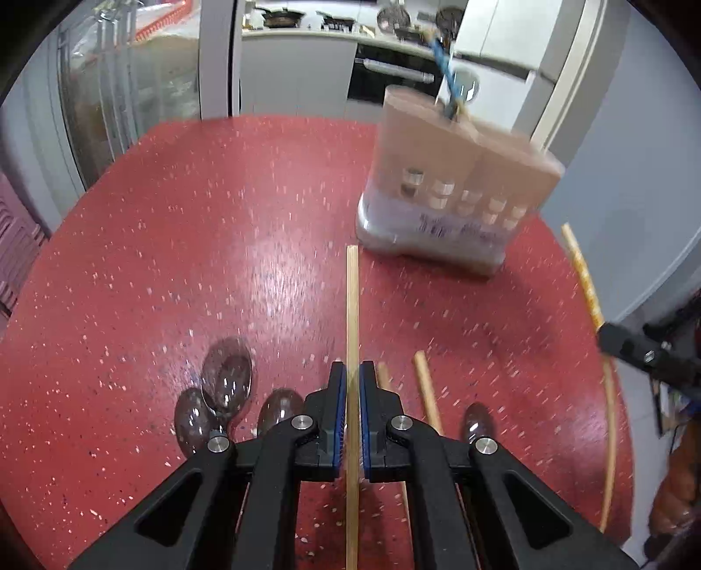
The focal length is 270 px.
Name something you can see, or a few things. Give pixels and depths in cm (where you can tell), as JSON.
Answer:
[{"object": "red table", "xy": [175, 219], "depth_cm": 23.5}, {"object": "plain wooden chopstick", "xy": [352, 307]}, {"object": "beige utensil holder", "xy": [460, 184], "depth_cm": 18.0}]

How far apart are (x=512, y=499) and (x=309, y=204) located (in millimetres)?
291

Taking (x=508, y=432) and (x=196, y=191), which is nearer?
(x=508, y=432)

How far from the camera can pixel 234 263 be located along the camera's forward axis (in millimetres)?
215

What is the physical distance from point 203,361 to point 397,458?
151 millimetres

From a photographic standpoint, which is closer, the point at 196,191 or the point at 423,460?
the point at 423,460

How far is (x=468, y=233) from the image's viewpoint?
0.723 feet

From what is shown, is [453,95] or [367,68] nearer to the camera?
[453,95]

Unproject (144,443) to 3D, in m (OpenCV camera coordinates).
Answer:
(-0.140, 0.096, 0.120)

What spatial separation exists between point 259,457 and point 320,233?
0.216m

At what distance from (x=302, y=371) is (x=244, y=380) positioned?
1.56 inches

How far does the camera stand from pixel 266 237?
23.8cm

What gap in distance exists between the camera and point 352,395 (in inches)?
4.81

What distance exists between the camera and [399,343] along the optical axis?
200 mm

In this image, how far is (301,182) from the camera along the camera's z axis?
0.983 ft

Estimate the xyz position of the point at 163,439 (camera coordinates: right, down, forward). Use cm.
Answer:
(-12.5, 9.1, 12.7)

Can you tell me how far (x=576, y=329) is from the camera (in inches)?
9.78

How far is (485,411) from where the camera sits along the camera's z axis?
0.175 metres
